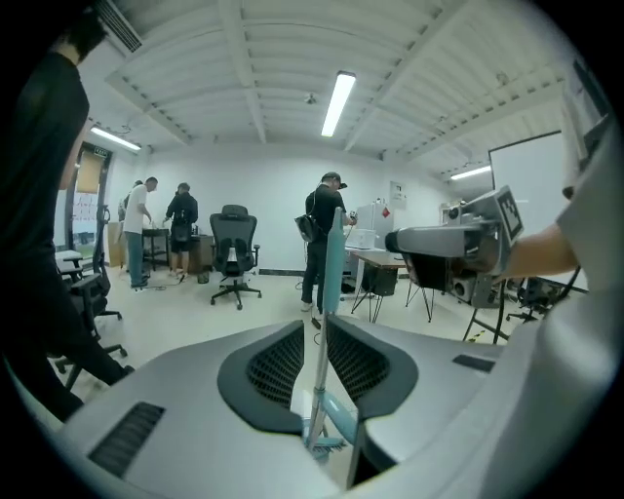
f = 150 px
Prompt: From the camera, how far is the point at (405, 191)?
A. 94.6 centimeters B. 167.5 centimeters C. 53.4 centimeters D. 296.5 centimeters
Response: D. 296.5 centimeters

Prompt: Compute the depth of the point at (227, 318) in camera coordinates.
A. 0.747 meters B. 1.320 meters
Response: B. 1.320 meters

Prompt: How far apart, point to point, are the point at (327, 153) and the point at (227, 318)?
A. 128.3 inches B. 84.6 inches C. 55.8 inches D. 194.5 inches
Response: A. 128.3 inches

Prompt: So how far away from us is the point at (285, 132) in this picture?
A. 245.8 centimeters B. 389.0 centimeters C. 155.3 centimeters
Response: A. 245.8 centimeters

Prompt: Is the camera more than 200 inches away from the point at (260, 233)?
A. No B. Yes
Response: A. No

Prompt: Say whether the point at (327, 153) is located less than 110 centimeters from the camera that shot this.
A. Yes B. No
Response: B. No

